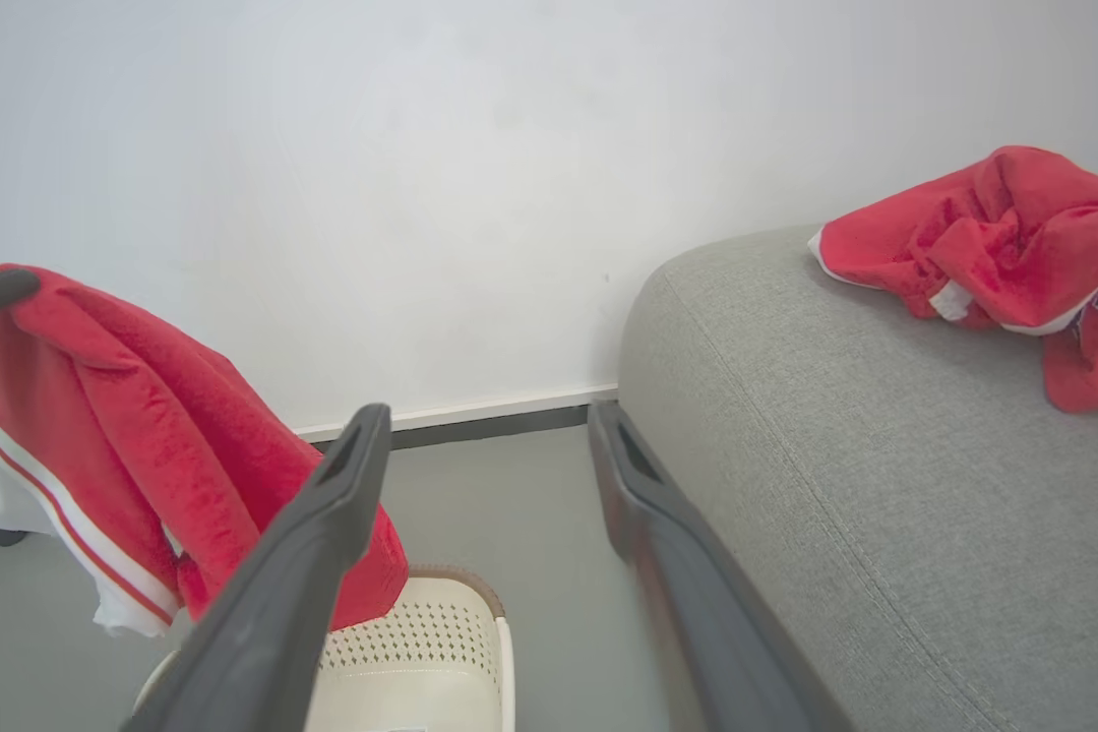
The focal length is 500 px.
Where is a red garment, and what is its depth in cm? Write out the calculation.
Location: (142, 443)
Opposite edges: (49, 523), (192, 339)
Apparent size = √((192 - 49)² + (523 - 339)²) = 233 px
True size ≈ 10.9 cm
Depth = focal length × true size / apparent size = 500 × 10.9 / 233 = 23.4 cm
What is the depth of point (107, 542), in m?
0.230
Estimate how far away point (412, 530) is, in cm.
70.3
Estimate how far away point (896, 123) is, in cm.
57.0
